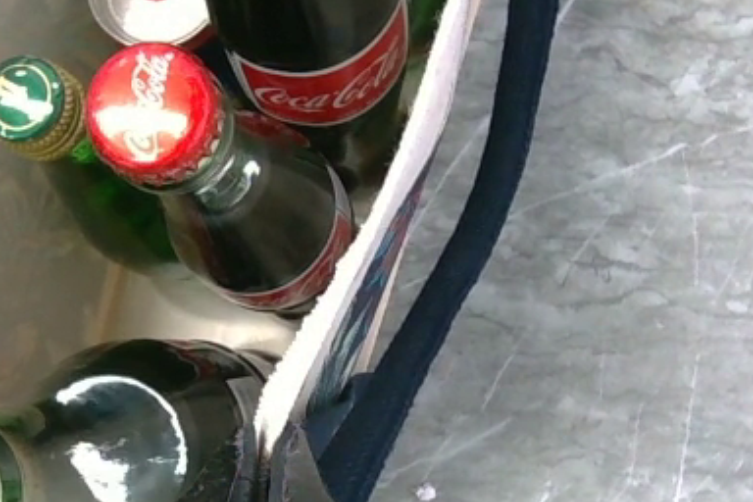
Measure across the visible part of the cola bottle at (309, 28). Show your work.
Physical size ≈ 5.7 cm
Edge pixels: (216, 28), (406, 28)
Size in pixels = 406 - 216 = 190 px
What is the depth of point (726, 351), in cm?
36.2
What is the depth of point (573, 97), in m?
0.375
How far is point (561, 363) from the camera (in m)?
0.373
